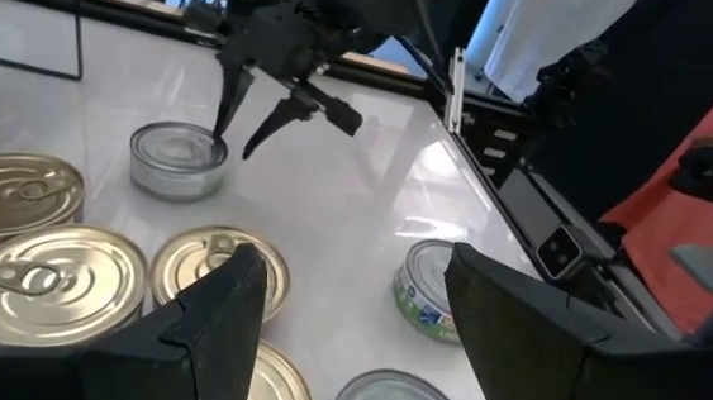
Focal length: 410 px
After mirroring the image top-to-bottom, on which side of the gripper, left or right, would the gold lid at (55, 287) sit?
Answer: left
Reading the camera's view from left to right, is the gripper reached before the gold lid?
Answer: no
